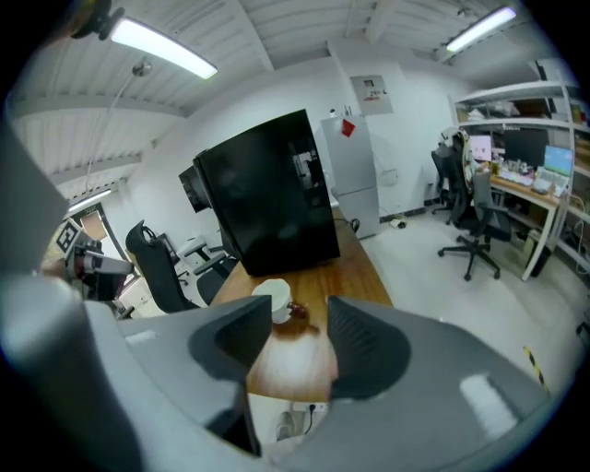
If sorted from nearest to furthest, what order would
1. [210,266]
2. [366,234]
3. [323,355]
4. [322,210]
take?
[323,355] < [322,210] < [210,266] < [366,234]

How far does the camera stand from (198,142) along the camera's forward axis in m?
1.854

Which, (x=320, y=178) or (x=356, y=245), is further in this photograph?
(x=356, y=245)

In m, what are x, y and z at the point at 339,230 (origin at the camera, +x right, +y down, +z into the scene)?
(0.219, -0.005, 0.690)

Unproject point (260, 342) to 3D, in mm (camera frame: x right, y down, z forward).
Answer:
(-24, 74, 75)

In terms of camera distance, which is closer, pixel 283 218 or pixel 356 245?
pixel 283 218

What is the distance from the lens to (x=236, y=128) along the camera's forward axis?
5.700ft

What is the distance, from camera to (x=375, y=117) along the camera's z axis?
1.353m

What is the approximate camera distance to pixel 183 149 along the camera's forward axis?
191.7 cm

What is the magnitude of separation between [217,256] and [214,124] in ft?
7.320

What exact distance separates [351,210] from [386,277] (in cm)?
86.3

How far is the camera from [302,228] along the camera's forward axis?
429mm

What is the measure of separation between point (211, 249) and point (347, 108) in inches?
139.46

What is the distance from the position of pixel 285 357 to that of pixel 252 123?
2.454 metres

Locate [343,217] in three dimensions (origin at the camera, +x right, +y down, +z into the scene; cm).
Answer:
(28.5, -8.5, 82.2)

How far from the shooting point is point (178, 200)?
236.1 cm

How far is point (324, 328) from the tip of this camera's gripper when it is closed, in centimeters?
26.2

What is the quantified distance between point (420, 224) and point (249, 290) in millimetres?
2251

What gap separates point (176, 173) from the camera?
6.958ft

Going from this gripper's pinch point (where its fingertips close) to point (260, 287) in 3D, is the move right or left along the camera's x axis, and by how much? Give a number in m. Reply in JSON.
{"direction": "left", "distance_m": 0.093}

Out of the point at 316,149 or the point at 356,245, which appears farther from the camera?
the point at 356,245

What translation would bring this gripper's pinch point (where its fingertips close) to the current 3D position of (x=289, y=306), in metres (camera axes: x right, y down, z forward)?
(-0.011, 0.118, 0.183)

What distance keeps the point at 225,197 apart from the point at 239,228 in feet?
0.359

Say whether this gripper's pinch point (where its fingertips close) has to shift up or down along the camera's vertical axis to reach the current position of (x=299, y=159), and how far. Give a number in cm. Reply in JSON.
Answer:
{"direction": "up", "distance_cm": 24.3}

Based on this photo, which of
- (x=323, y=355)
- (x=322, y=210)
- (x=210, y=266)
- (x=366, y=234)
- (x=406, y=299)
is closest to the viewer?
(x=323, y=355)

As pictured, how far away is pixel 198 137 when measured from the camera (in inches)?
71.69

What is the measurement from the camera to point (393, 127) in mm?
1380
